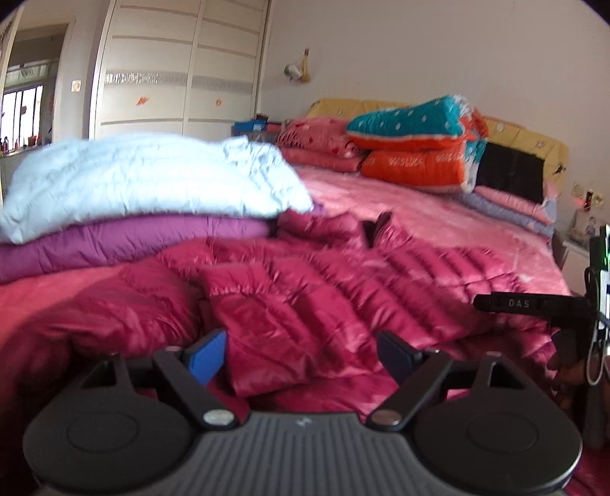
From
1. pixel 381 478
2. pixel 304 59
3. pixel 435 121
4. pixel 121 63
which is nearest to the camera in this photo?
pixel 381 478

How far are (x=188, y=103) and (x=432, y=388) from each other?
2314mm

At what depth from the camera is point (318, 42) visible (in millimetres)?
1672

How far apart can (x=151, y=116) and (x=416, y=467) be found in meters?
2.225

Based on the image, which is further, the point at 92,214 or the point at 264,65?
the point at 264,65

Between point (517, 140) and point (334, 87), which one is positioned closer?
point (517, 140)

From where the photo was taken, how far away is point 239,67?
1.918m

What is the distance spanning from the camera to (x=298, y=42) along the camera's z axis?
1.768 metres

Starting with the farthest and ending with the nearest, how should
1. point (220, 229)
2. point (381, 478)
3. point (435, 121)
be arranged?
point (435, 121)
point (220, 229)
point (381, 478)

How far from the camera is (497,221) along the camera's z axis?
3.294 ft

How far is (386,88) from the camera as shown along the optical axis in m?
1.511

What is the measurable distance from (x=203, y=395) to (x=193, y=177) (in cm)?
30.2

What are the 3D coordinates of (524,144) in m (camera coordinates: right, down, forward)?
(1.148, -0.650, 1.047)

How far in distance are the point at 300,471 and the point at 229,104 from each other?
8.176 ft

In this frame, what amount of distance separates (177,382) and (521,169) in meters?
1.444

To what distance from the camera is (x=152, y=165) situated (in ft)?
0.961

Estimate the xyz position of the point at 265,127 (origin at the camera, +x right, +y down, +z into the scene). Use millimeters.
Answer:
(-296, -1111, 2025)

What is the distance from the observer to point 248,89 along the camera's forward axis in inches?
81.59

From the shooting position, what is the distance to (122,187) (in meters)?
0.258

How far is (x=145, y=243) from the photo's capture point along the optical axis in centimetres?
28.0

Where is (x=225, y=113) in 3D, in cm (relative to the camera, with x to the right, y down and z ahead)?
(-63.5, -127.7, 203.1)

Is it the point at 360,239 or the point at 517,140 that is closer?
the point at 360,239

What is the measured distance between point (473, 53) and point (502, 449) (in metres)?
1.909
